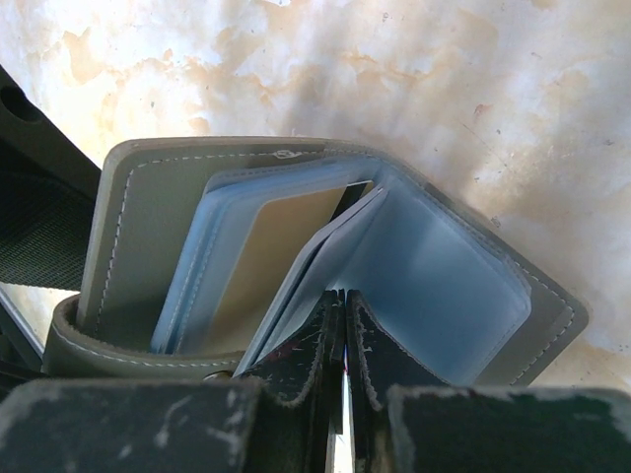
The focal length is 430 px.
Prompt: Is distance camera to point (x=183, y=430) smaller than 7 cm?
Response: Yes

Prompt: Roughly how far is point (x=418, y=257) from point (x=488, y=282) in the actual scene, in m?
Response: 0.023 m

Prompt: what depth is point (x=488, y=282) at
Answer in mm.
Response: 113 mm

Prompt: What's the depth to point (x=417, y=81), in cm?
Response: 12.6 cm

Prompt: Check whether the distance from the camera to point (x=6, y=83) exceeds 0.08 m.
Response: Yes

